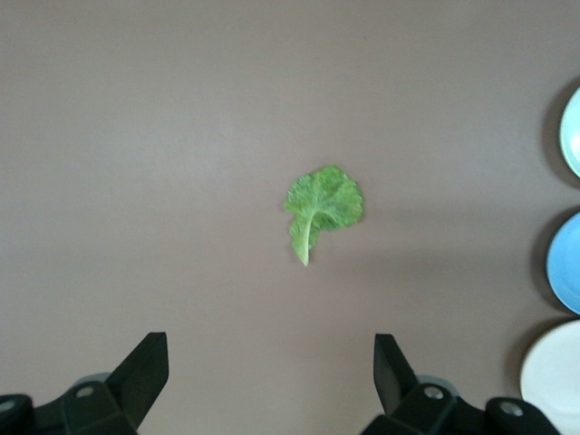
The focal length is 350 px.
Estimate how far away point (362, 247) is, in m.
0.621
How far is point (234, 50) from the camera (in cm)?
59.1
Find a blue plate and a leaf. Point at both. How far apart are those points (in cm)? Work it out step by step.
Blue plate: at (563, 266), depth ~ 59.2 cm
Leaf: at (324, 199), depth ~ 59.7 cm
Difference across the image ~ 42.2 cm
Depth difference = 59.7 - 59.2 = 0.5 cm
Distance = sqrt(difference across the image**2 + depth difference**2) = sqrt(42.2**2 + 0.5**2) = 42.2 cm
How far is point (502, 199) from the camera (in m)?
0.598
